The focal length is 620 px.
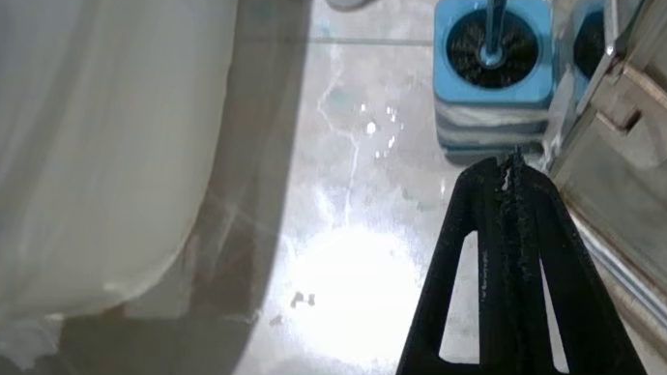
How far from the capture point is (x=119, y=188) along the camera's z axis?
0.533 meters

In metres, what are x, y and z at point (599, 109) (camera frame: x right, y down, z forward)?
(0.163, -0.048, 0.366)

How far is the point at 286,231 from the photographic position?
66.2 cm

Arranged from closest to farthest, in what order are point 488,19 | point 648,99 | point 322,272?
point 648,99 < point 488,19 < point 322,272

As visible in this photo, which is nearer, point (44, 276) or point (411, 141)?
point (44, 276)

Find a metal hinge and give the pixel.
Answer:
(642, 113)

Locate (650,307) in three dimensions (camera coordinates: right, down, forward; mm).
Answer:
(305, 116, 562)

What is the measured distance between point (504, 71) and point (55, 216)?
1.130 feet

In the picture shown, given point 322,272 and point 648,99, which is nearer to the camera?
point 648,99

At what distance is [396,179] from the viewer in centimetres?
65.5

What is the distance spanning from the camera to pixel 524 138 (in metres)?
0.561

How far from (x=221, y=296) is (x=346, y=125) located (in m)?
0.218

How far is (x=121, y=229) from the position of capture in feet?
1.807

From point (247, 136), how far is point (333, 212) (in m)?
0.128

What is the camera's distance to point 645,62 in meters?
0.308

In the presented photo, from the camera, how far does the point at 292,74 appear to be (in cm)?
71.3

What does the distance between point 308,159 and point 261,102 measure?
87 mm

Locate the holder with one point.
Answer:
(493,69)

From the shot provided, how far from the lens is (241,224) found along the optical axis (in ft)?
2.212
